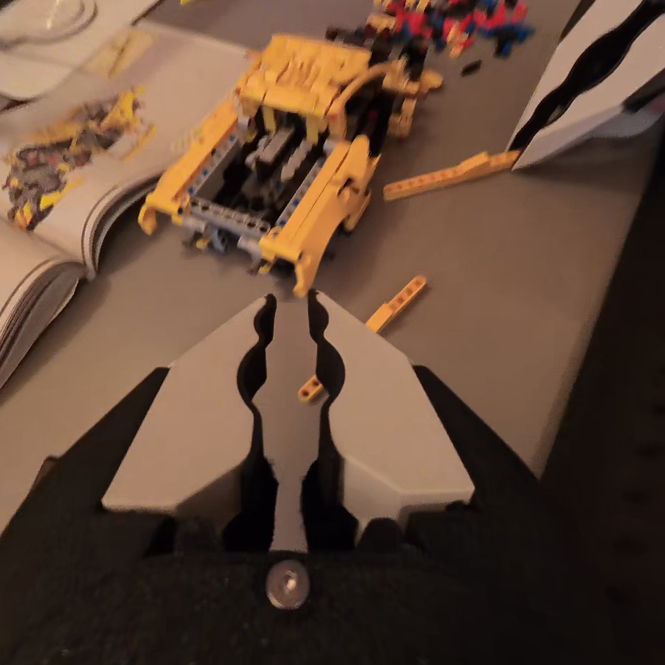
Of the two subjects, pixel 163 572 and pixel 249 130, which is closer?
pixel 163 572

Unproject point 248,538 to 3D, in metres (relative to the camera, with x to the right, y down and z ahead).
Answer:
(-0.043, 0.102, 0.178)

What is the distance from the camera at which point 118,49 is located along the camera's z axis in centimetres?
34.5

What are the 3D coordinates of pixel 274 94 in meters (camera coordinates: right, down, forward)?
(-0.036, -0.140, 0.212)

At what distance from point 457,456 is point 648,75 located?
0.243 meters

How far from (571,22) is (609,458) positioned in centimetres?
24.6

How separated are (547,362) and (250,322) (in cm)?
17.9

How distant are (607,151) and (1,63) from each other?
0.556 metres

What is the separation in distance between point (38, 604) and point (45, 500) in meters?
0.017

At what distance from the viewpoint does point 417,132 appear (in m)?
0.291

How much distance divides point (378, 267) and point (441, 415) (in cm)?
17.0

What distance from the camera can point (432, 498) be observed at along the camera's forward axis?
6.7cm

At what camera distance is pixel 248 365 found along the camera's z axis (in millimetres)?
95

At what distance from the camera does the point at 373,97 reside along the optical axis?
0.815 ft

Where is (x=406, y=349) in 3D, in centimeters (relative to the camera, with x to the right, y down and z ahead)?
(4.1, 1.0, 21.9)

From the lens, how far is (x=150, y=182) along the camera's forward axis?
253 millimetres

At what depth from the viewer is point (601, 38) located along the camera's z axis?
22.0cm

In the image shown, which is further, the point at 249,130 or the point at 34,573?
the point at 249,130

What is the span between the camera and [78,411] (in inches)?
8.00

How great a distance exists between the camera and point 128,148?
0.273 metres
